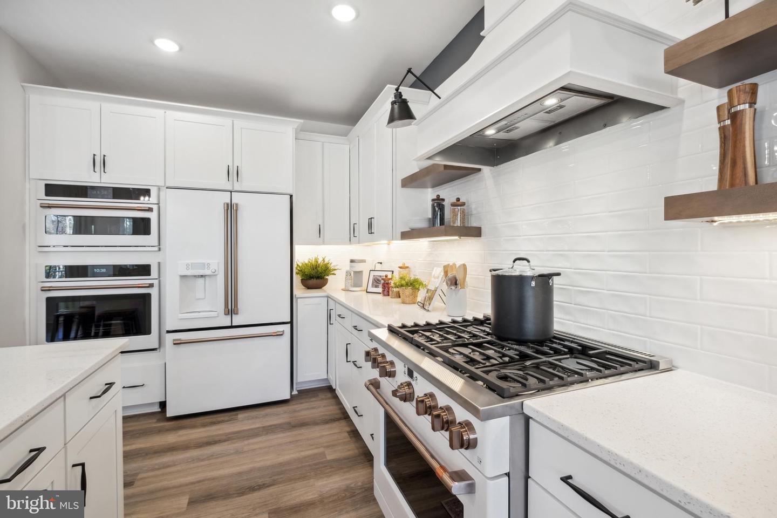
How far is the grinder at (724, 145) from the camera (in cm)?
88.0
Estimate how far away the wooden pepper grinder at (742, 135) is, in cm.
79.9
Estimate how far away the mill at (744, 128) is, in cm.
79.9
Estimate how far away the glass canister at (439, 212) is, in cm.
227.2
